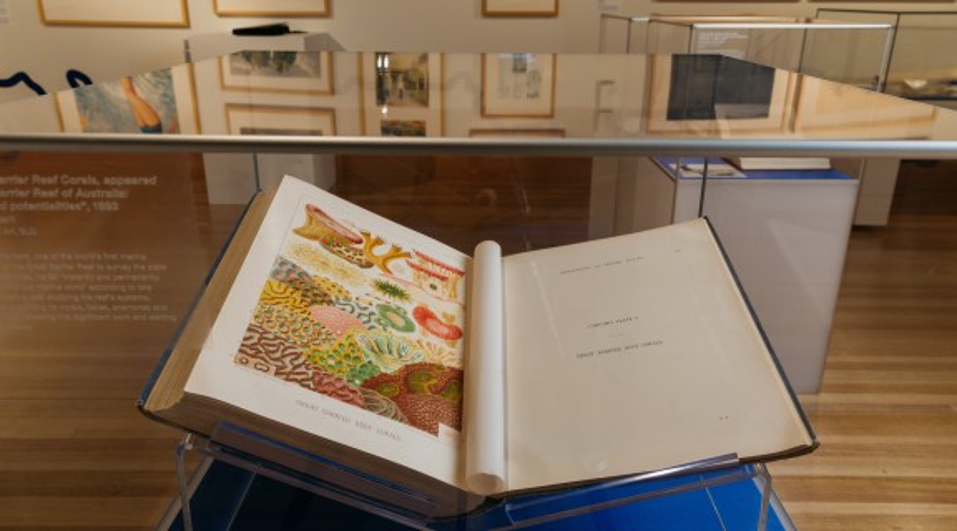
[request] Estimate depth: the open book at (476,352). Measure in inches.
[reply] 33.8 in.
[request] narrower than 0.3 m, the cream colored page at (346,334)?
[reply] Yes.
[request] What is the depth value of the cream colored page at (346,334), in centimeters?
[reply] 83.5 cm.
